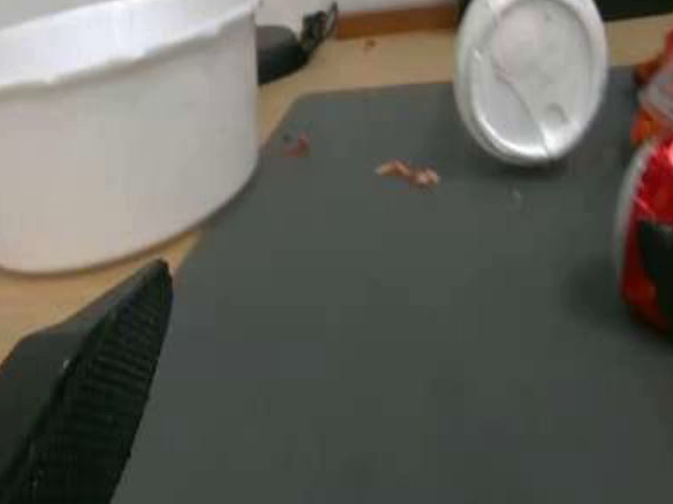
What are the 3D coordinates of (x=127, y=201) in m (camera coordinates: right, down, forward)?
(-0.118, -0.022, 0.321)

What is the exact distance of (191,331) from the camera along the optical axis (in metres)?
0.272

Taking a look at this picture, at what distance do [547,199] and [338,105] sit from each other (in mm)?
231

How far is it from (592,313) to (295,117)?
30.9 centimetres

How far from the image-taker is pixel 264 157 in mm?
432

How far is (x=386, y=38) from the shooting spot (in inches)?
26.64

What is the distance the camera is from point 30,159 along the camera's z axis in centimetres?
29.4

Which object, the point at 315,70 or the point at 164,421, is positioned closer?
the point at 164,421

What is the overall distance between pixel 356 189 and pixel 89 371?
284mm

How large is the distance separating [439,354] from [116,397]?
160mm

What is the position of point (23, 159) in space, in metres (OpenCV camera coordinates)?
(-0.162, -0.036, 0.294)

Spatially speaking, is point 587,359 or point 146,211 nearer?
point 587,359

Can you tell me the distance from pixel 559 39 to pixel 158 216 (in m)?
0.242

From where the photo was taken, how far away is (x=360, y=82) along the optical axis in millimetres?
551

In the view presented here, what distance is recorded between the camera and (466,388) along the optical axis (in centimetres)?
21.6

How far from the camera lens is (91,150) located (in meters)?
0.298

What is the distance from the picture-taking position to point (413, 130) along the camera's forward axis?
1.394 ft

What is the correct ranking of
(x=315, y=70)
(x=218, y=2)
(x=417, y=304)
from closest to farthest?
(x=417, y=304) < (x=218, y=2) < (x=315, y=70)

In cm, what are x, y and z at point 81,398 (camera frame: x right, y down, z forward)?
(-3.7, 1.6, 8.4)

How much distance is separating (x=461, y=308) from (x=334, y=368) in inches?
2.41

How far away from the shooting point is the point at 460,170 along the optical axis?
359 mm

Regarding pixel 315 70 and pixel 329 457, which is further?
pixel 315 70

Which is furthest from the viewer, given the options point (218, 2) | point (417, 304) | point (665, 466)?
point (218, 2)
